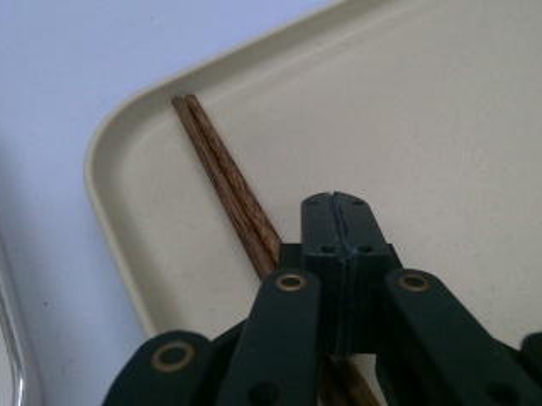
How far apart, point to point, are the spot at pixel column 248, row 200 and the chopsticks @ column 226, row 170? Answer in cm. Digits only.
1.5
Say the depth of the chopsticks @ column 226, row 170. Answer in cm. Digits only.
12.6
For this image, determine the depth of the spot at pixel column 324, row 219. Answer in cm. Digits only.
8.8
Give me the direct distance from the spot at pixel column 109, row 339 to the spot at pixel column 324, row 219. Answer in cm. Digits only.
7.4
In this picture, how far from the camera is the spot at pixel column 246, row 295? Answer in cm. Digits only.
10.9
